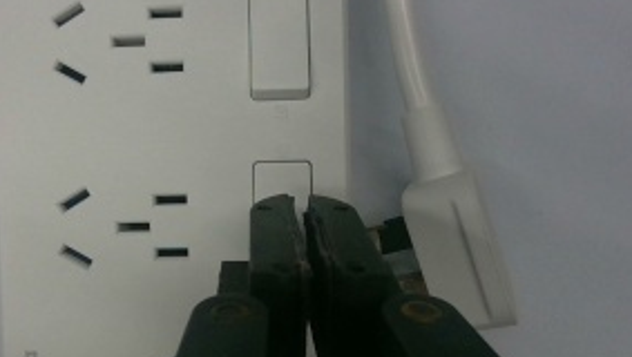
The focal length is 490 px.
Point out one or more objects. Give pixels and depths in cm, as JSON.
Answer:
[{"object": "white power strip", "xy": [164, 163], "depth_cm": 11.3}]

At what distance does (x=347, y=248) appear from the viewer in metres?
0.08

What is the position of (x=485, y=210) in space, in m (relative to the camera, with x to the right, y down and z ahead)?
(0.037, 0.007, 0.112)

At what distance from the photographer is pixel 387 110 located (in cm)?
14.3

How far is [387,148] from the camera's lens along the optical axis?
5.62 inches

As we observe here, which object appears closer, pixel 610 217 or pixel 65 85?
pixel 65 85

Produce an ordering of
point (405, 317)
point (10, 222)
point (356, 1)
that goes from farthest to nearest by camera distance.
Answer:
point (356, 1), point (10, 222), point (405, 317)

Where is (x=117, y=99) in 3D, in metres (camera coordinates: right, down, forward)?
(-0.048, -0.019, 0.112)

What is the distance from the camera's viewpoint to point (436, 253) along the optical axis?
0.369 ft

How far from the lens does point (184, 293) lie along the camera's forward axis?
11.3 centimetres

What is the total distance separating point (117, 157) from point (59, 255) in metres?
0.03

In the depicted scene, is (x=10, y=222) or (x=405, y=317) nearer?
(x=405, y=317)

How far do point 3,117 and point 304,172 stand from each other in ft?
0.24

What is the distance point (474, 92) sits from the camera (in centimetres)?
14.6

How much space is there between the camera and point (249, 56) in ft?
0.38

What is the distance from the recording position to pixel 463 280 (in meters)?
0.11

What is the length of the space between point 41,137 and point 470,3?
0.12 m

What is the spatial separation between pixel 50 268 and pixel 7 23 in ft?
0.20
